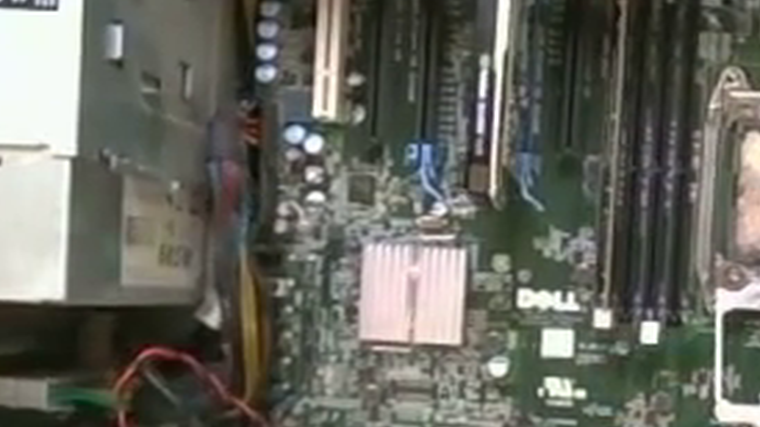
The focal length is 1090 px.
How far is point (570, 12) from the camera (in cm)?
45.4
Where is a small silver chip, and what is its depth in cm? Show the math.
Pixel: (411, 281)
Edges: (361, 293), (464, 293)
Size in the image = 464 − 361 = 103 px
Physical size ≈ 4.4 cm
Depth = focal length × physical size ÷ size in the image = 1090 × 4.4 ÷ 103 = 46.6 cm
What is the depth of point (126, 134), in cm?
35.8
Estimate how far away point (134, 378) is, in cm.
39.1
